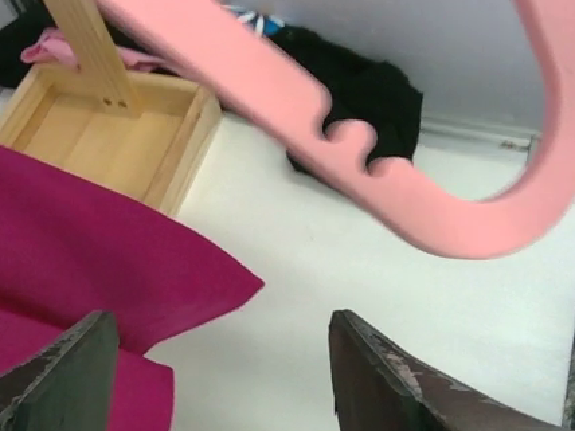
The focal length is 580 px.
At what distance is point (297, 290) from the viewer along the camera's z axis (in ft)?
1.82

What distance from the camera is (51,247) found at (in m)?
0.21

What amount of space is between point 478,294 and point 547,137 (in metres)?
0.39

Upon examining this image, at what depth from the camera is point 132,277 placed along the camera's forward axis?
0.796 ft

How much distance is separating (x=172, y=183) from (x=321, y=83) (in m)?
0.19

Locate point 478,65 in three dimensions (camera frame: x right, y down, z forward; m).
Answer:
(0.195, -0.155, 0.631)

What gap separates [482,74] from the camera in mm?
639

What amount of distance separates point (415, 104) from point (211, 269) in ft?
1.35

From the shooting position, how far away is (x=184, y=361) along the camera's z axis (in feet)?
1.72

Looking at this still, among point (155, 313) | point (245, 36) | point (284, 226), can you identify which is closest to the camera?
point (245, 36)

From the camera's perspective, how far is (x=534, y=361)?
0.50m

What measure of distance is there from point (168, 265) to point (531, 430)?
0.20 metres

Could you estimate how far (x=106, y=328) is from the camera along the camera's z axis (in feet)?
0.44

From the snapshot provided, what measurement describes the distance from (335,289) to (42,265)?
0.37 metres

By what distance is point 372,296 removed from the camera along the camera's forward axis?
54.4 centimetres

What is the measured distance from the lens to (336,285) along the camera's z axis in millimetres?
552

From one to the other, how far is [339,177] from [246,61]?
35mm

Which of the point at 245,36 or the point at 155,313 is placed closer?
the point at 245,36

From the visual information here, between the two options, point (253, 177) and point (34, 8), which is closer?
point (253, 177)

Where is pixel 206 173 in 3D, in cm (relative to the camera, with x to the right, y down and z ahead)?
(-9.1, -4.5, 63.6)

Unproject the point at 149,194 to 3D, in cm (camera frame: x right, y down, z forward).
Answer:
(-14.3, -2.2, 58.9)

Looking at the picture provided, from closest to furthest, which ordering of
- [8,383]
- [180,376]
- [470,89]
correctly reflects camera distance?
1. [8,383]
2. [180,376]
3. [470,89]
